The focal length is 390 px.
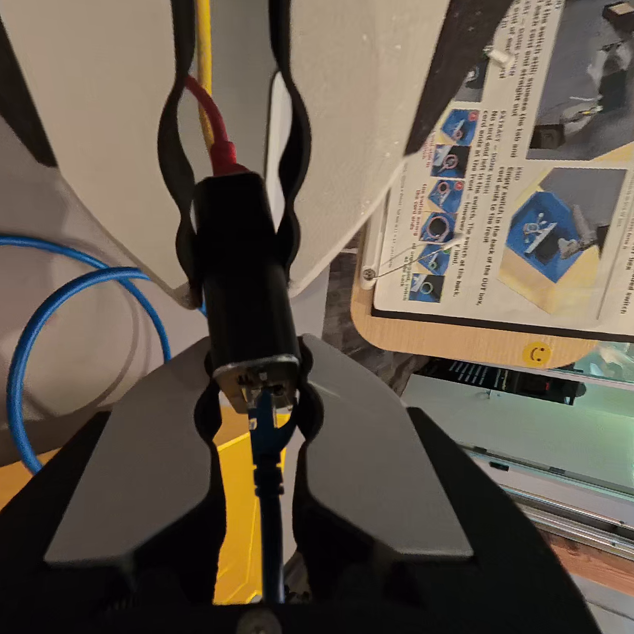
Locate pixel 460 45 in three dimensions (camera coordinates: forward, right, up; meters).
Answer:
(0.078, 0.024, 0.046)

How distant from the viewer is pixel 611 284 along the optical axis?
40.1 centimetres

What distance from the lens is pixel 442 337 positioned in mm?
422

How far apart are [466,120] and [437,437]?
37.6cm

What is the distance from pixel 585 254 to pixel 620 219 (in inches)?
1.44

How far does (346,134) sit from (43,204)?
244 mm

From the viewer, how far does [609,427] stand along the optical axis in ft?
13.445

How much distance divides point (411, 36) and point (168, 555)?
97mm

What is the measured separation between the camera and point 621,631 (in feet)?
13.368

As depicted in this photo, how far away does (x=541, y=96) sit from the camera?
387 mm

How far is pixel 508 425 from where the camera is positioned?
13.883ft

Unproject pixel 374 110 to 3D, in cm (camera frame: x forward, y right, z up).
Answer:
(8.3, 1.0, 3.8)

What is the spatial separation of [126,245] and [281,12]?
5.5 centimetres

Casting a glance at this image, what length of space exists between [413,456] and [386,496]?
13mm

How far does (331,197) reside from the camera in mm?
95

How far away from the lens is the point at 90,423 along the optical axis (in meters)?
0.082

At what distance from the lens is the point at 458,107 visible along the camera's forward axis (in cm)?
39.1

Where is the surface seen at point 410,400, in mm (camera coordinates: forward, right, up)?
(4673, 1053, -1028)
